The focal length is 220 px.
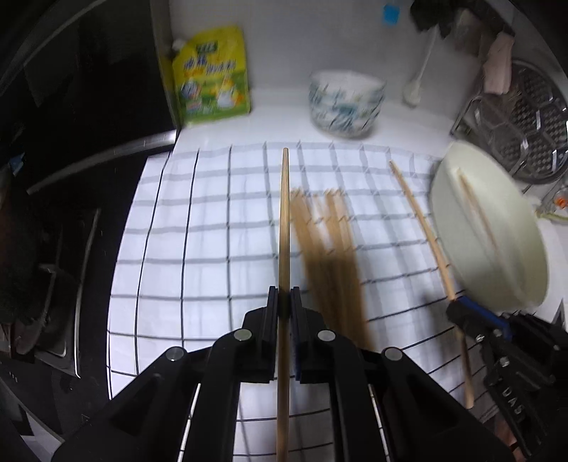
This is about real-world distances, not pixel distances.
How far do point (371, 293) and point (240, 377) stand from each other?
17.5 centimetres

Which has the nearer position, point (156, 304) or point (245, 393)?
point (245, 393)

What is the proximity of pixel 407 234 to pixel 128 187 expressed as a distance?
1.294 ft

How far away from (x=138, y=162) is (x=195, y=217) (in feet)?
0.582

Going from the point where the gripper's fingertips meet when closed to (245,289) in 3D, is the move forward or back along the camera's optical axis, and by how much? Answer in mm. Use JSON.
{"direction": "forward", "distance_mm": 69}

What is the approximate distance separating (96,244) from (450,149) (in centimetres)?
52.5

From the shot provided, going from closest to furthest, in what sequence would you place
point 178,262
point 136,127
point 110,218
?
point 178,262
point 110,218
point 136,127

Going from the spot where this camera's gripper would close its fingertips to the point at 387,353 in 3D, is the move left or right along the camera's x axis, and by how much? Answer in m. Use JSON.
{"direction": "right", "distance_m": 0.038}

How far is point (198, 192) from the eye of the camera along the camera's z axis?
0.248m

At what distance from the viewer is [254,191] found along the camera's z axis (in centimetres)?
25.4

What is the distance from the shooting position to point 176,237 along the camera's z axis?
0.217m

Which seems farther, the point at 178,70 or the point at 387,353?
the point at 178,70

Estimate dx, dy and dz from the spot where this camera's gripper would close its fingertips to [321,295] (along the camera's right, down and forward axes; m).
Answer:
(0.036, 0.019, 0.070)

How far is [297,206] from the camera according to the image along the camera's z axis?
0.814 feet

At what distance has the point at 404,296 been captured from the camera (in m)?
0.204

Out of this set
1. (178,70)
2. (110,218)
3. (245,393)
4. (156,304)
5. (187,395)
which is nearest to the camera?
(187,395)

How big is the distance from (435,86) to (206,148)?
522 mm

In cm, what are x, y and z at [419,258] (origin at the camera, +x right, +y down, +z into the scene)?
(16.6, 2.5, 22.8)

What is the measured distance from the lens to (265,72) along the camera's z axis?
31.0 centimetres

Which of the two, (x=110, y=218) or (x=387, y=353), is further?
(x=110, y=218)

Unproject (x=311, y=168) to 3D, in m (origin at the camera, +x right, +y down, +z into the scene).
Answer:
(0.037, -0.093, 0.276)

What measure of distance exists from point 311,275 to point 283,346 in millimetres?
105

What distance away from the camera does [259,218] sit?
238 mm

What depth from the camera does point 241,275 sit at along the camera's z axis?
0.206 m

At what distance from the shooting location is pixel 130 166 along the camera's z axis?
11.01 inches

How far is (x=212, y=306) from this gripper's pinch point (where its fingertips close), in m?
0.092

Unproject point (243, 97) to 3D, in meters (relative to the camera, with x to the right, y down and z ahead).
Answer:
(-0.071, -0.249, 0.322)
